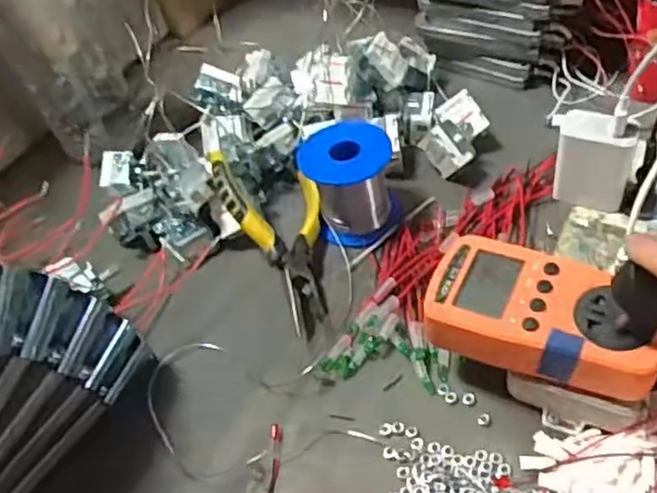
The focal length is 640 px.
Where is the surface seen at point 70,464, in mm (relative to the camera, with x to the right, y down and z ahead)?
(-153, 132, 403)

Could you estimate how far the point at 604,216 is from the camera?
1.373 feet

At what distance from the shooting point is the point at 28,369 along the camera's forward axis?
14.29 inches

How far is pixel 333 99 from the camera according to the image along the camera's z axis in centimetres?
53.5

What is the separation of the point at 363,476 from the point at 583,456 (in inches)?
4.85

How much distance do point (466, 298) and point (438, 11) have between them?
1.148 feet

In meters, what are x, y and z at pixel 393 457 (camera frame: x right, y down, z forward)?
(0.038, 0.121, 0.361)

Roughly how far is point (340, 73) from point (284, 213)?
0.122 m

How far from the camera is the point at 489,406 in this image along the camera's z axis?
0.367m

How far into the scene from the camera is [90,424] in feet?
1.338

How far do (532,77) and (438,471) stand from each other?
1.314ft

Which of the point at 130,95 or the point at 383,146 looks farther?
the point at 130,95

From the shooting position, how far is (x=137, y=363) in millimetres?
425

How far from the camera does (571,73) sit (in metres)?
0.575

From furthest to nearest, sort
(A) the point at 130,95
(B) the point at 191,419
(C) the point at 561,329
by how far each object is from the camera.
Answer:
(A) the point at 130,95
(B) the point at 191,419
(C) the point at 561,329

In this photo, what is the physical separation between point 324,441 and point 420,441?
2.24 inches

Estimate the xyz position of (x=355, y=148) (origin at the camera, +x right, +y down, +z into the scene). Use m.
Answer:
(0.022, -0.070, 0.468)

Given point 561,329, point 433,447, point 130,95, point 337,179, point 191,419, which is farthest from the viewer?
point 130,95

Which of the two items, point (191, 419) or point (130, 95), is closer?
point (191, 419)

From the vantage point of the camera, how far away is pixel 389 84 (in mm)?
551

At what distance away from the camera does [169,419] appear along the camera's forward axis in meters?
0.414

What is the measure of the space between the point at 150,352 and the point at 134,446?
6.2cm

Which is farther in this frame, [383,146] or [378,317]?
[383,146]
